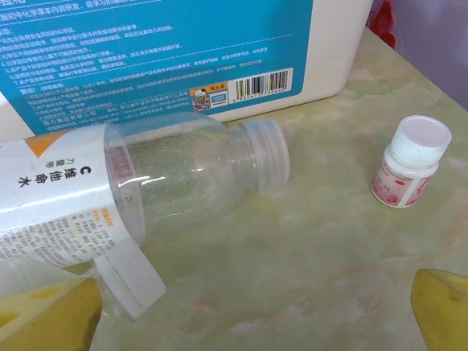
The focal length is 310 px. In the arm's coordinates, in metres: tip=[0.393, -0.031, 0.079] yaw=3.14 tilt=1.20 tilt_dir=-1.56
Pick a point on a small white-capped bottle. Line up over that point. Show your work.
Small white-capped bottle: at (409, 161)
Where the gripper would land: (260, 349)
Offset right in the picture ≈ 0.082 m
Offset up in the picture ≈ 0.076 m
Picture right, in the arm's axes = (cos(yaw), sin(yaw)) = (cos(3.14), sin(3.14)) = (-1.000, 0.002)
Picture up, in the arm's axes = (-sin(yaw), cos(yaw)) = (-0.002, -1.000)
Move = offset right × picture right + offset up × picture up = 0.082 × (-1.000, 0.002) + 0.076 × (-0.002, -1.000) = (-0.082, -0.076) m
Goal = tip + move = (0.393, -0.031) + (-0.082, -0.076) = (0.311, -0.107) m
Distance to move = √((-0.082)² + (-0.076)²) = 0.112 m
Already lined up (within 0.02 m)? 0.112 ≥ 0.02, so no
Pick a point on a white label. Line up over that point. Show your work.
White label: at (58, 194)
Where the gripper would land: (260, 349)
Offset right in the picture ≈ -0.082 m
Offset up in the picture ≈ 0.045 m
Picture right, in the arm's axes = (cos(yaw), sin(yaw)) = (cos(3.14), sin(3.14)) = (-1.000, 0.002)
Picture up, in the arm's axes = (-sin(yaw), cos(yaw)) = (-0.002, -1.000)
Move = offset right × picture right + offset up × picture up = -0.082 × (-1.000, 0.002) + 0.045 × (-0.002, -1.000) = (0.082, -0.045) m
Goal = tip + move = (0.393, -0.031) + (0.082, -0.045) = (0.475, -0.076) m
Distance to move = √(0.082² + (-0.045)²) = 0.094 m
Already lined up (within 0.02 m)? 0.094 ≥ 0.02, so no
